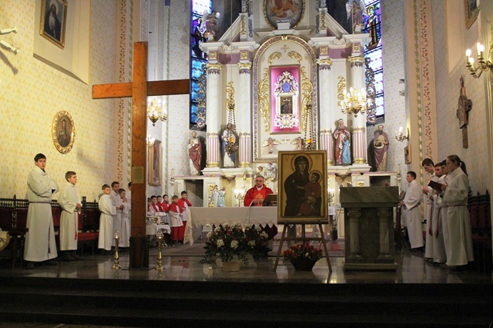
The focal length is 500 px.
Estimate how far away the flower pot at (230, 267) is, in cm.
761.3
